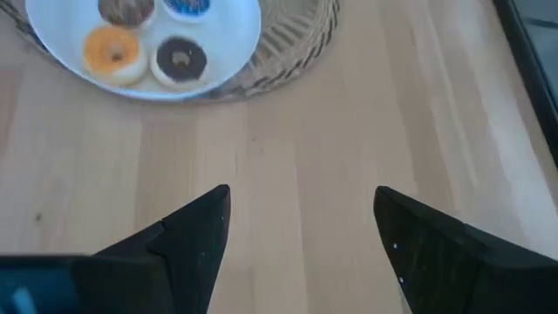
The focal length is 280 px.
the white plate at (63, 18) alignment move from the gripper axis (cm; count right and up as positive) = (-20, 8)
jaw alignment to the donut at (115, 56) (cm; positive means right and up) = (-15, 5)
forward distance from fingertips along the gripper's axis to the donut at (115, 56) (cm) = 15
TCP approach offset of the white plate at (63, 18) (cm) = 18
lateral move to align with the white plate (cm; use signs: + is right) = -20
